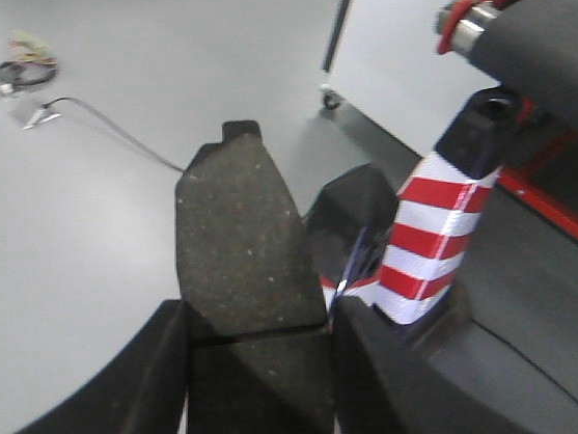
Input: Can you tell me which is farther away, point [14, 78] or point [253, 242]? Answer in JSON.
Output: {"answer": "point [14, 78]"}
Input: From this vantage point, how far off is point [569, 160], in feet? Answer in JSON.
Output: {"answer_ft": 5.8}
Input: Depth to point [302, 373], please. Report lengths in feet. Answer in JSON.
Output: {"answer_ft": 0.4}
